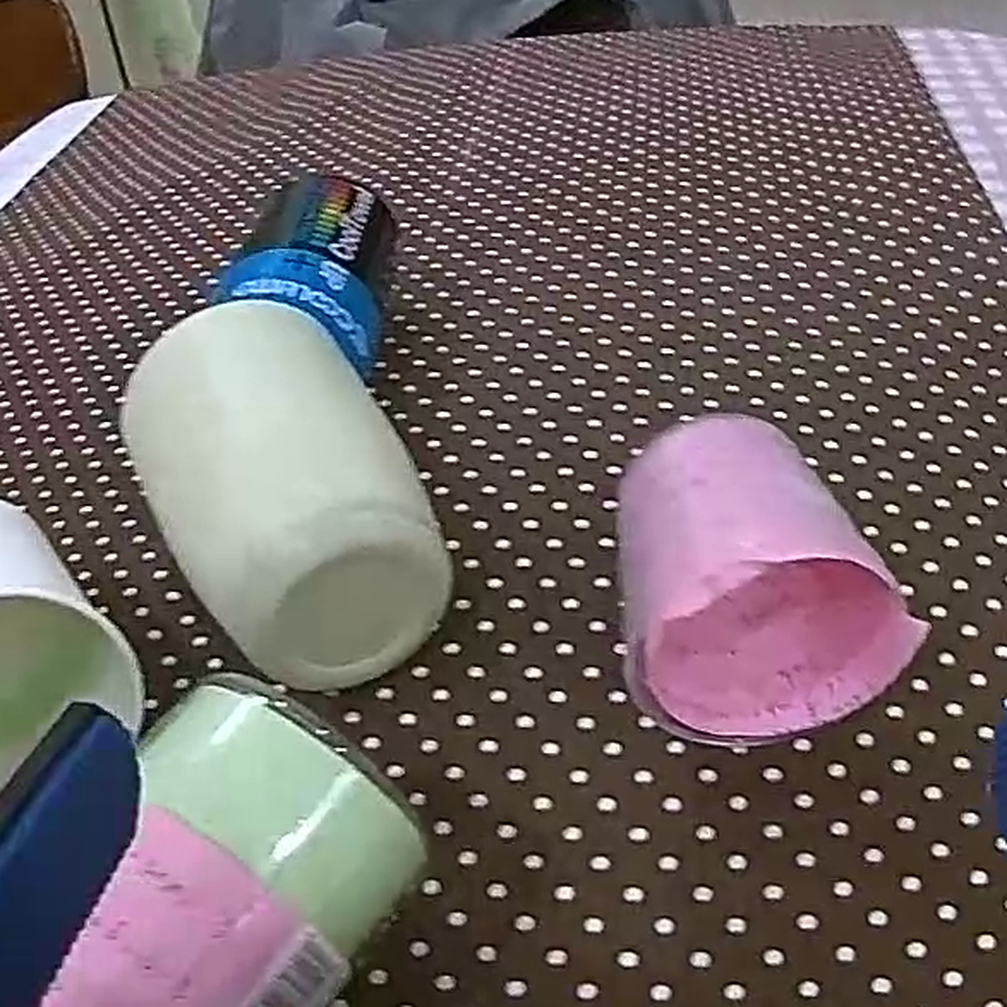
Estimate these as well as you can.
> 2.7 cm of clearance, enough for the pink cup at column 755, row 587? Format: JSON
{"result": false}
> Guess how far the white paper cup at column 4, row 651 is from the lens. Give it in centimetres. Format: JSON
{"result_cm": 26.0}
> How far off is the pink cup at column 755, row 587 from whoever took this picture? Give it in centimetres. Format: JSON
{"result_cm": 24.1}
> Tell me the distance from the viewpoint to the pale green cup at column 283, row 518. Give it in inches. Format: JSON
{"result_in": 10.1}
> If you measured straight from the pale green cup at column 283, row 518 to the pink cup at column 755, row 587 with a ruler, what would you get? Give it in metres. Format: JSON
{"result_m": 0.116}
